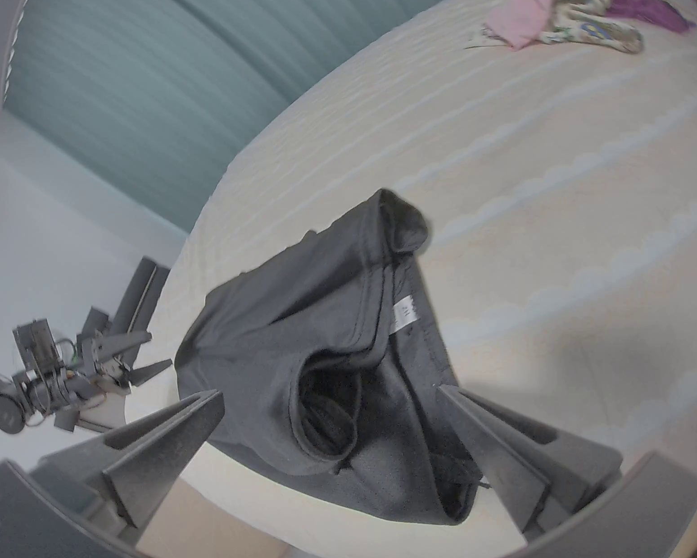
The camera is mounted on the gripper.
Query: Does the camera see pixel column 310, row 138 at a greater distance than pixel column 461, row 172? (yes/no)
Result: yes
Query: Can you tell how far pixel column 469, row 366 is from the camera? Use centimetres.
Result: 11.8 cm
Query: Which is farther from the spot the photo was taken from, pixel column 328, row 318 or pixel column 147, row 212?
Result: pixel column 147, row 212
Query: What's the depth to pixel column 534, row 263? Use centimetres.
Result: 12.0 cm
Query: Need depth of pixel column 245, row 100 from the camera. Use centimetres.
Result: 119.4 cm
